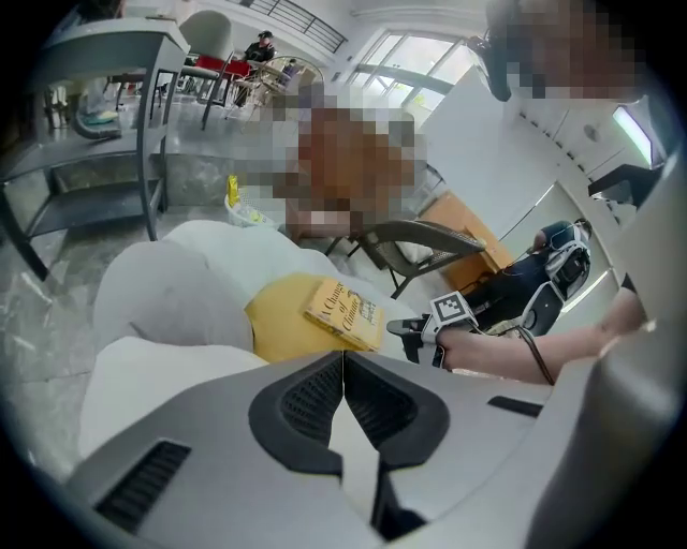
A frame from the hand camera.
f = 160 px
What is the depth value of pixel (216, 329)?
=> 224 millimeters
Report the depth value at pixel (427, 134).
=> 2412 millimeters
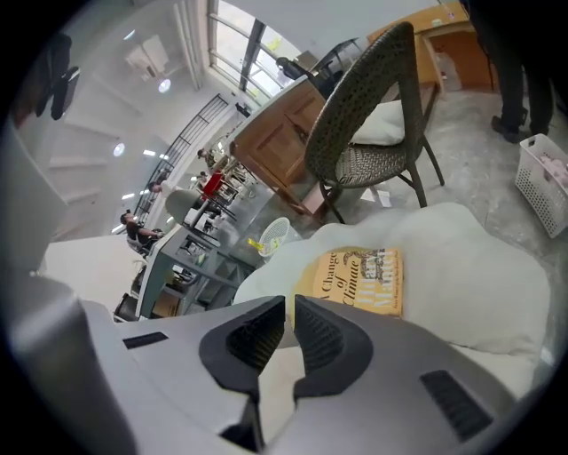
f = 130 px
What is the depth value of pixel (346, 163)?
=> 459 millimeters
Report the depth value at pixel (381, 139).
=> 364 millimeters
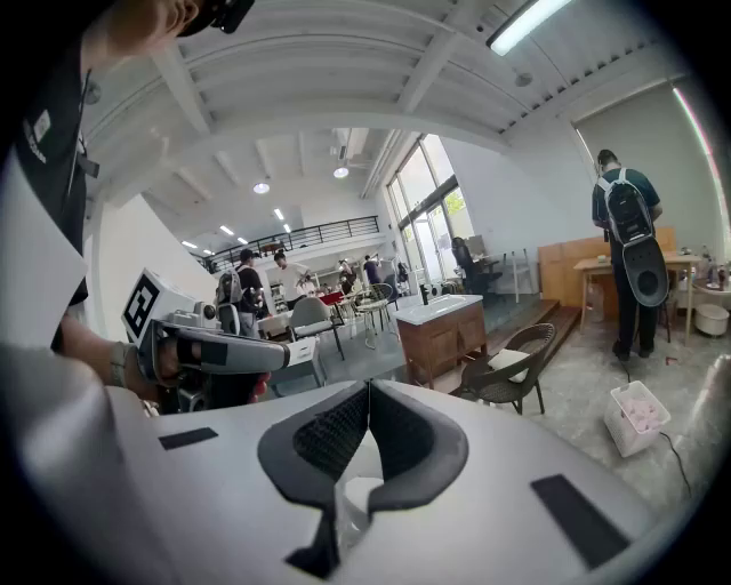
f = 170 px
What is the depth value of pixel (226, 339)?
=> 124 millimeters
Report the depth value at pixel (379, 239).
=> 7045 millimeters
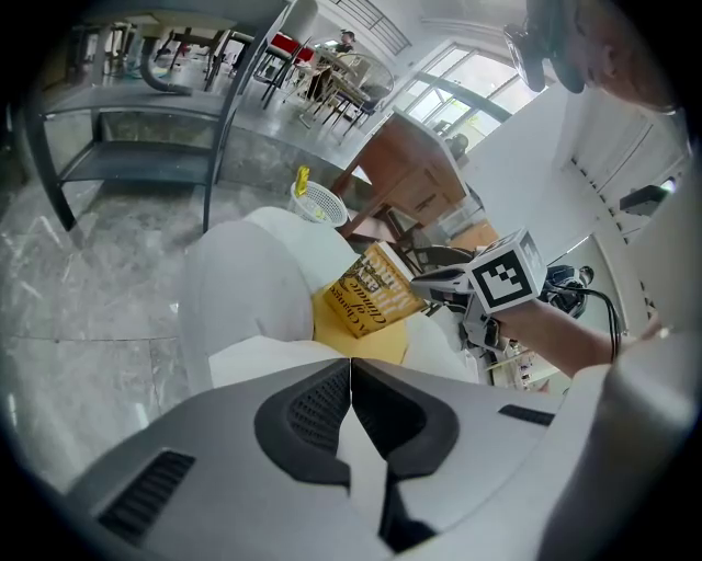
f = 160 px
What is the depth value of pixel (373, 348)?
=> 485 millimeters
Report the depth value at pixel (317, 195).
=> 775 millimeters
